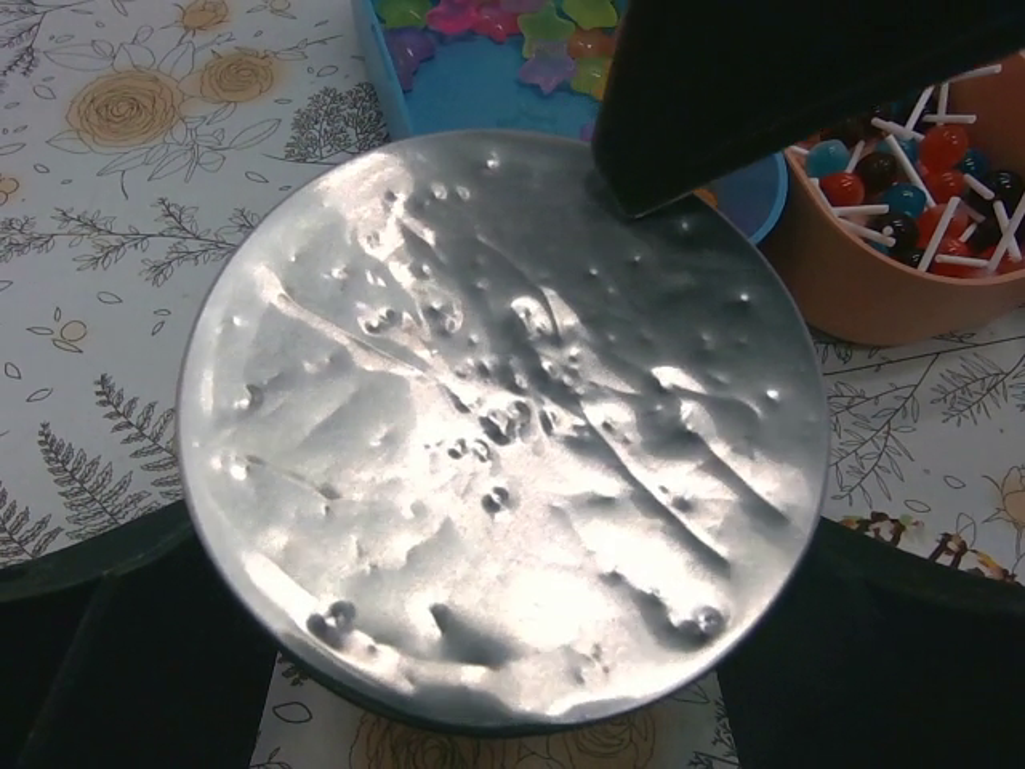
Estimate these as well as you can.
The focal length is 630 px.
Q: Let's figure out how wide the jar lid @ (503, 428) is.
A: around 80mm
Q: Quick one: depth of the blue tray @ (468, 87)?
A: around 233mm
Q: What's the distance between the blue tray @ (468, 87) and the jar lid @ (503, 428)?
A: around 194mm
